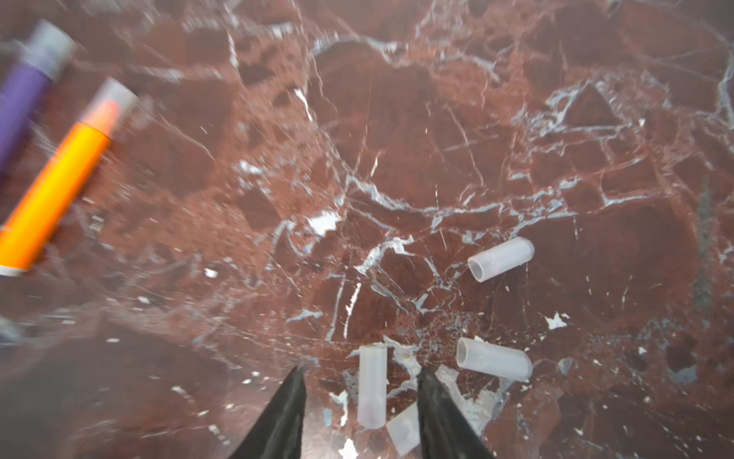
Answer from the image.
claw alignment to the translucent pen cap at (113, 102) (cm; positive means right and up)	[-18, 8]
